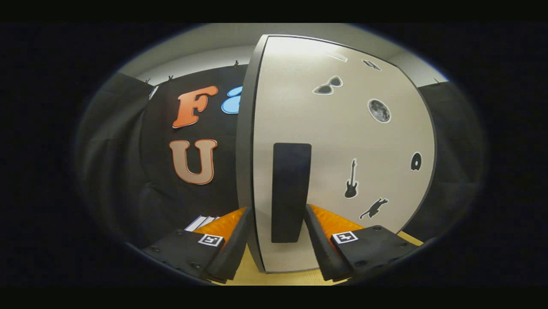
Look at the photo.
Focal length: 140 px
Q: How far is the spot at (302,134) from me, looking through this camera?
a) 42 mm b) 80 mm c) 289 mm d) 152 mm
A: d) 152 mm
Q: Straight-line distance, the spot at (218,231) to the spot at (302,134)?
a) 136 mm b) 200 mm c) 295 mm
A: a) 136 mm
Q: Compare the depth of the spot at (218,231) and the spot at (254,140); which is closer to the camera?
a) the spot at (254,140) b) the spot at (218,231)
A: b) the spot at (218,231)
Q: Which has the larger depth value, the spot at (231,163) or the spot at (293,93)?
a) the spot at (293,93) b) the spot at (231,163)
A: b) the spot at (231,163)
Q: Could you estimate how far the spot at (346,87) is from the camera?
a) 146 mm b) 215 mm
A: a) 146 mm
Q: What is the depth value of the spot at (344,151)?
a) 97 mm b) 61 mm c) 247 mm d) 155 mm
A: d) 155 mm
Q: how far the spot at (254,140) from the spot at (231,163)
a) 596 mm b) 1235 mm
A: a) 596 mm
